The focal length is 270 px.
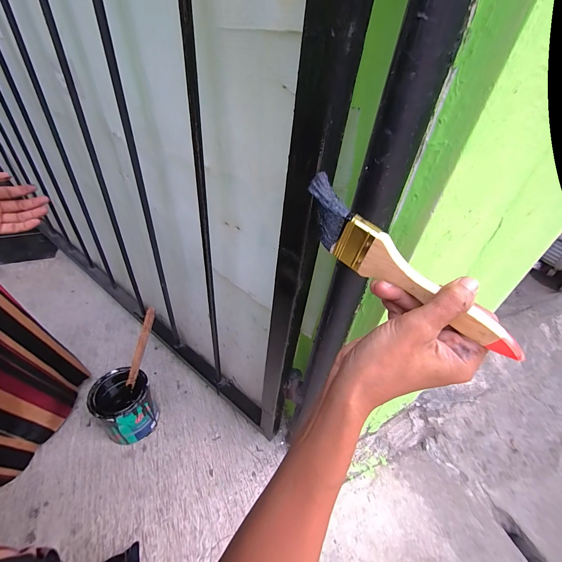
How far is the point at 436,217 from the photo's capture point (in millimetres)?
222

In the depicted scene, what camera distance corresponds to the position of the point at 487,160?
20.5cm

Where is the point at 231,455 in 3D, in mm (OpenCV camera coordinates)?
(-109, 379, 586)

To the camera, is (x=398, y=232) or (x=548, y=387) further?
(x=548, y=387)

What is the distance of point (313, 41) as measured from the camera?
0.168 m

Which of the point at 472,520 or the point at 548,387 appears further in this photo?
the point at 548,387

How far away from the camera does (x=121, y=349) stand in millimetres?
753

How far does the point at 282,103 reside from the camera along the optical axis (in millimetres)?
251

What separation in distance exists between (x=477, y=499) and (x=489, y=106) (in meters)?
0.731

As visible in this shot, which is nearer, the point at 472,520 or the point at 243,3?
the point at 243,3

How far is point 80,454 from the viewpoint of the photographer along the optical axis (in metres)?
0.552

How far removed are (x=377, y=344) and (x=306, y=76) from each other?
18.9 centimetres

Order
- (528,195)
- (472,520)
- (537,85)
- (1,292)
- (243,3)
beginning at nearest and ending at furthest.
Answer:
(537,85), (243,3), (528,195), (1,292), (472,520)

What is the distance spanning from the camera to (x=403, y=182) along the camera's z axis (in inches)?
8.81

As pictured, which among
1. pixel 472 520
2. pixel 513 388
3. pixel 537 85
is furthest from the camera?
pixel 513 388

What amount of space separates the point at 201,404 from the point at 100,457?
0.698 feet

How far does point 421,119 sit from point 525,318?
935 mm

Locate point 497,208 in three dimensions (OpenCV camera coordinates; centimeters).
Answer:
(20.6, -6.9, 25.6)

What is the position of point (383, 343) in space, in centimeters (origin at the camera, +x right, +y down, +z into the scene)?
(7.0, 4.3, 18.4)

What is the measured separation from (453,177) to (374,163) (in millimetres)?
58

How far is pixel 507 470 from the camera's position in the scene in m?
0.597

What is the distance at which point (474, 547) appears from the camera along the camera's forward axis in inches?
19.57

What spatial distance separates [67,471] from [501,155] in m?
0.821
